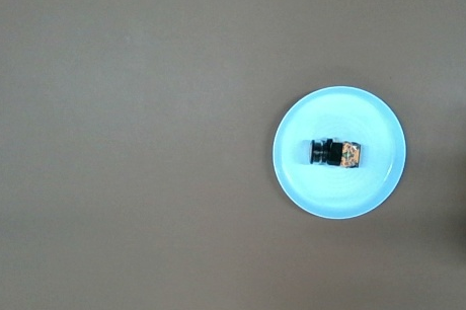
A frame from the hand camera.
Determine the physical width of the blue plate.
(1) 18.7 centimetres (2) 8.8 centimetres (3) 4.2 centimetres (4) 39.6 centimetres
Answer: (1) 18.7 centimetres
